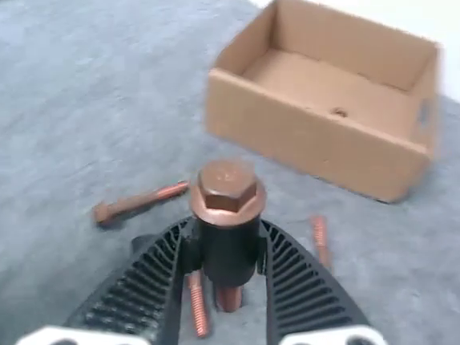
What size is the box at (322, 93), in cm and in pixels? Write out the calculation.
Physical span: about 19.7 cm
Endpoints: (217, 58), (436, 131)
Span in the image = sqrt((436 - 217)^2 + (131 - 58)^2) = 231 px
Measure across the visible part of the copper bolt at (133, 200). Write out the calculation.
Physical span: about 7.3 cm
Endpoints: (93, 215), (186, 181)
Span in the image = sqrt((186 - 93)^2 + (215 - 181)^2) = 99 px
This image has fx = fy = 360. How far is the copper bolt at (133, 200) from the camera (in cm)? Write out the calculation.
Distance = focal length * physical span / span in the image = 360 * 7.3 / 99 = 26.5 cm
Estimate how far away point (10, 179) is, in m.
0.281
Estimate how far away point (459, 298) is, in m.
0.273
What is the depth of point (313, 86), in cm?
41.7
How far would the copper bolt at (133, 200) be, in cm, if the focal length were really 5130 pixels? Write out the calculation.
Distance = focal length * physical span / span in the image = 5130 * 7.3 / 99 = 378.3 cm
